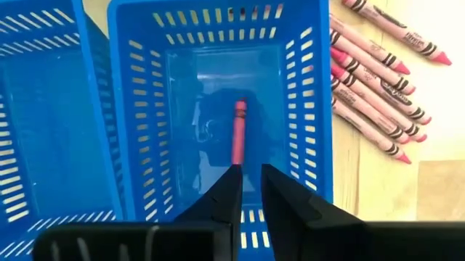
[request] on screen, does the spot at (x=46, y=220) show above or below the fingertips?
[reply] below
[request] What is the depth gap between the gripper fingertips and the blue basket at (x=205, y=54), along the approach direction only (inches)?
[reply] roughly 3 inches
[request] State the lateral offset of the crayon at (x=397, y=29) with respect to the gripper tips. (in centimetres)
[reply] right: 11 centimetres
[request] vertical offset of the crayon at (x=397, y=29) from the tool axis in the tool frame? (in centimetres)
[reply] up: 7 centimetres
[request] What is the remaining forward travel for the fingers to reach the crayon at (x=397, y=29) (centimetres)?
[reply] roughly 9 centimetres
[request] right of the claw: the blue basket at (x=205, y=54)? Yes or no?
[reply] no
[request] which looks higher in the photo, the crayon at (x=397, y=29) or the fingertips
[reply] the crayon at (x=397, y=29)
